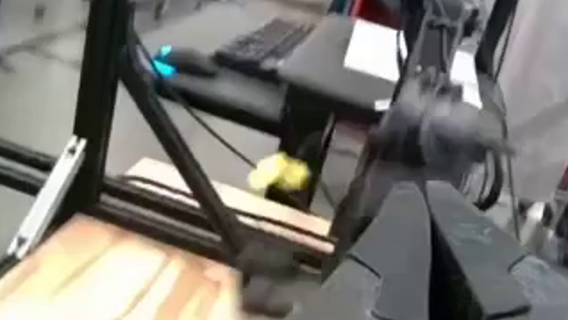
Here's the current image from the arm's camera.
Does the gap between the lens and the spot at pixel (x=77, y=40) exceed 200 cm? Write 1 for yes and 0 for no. 1
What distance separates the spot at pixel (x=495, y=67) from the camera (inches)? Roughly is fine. roughly 55 in
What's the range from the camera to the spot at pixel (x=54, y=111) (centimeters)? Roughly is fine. roughly 285 cm
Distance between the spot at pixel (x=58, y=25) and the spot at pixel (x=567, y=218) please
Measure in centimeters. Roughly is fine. roughly 323 cm
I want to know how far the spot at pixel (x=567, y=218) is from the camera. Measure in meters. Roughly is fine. roughly 2.57 m
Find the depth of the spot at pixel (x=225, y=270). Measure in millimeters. roughly 767 mm
